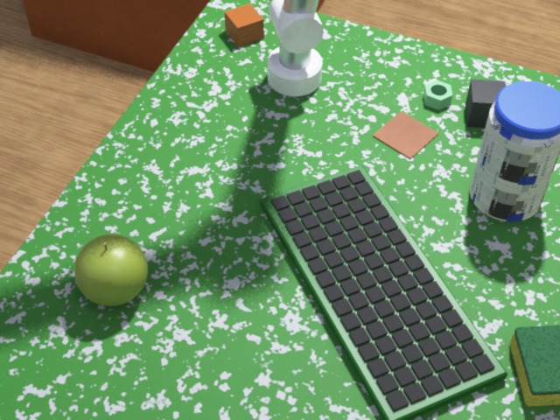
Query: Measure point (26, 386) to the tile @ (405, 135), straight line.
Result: 21 in.
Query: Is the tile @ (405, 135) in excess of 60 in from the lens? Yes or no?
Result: No.
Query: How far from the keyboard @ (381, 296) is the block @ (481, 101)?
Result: 12 in.
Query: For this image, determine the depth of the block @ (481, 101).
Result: 41 in.
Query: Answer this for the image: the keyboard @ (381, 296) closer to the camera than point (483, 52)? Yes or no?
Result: Yes.
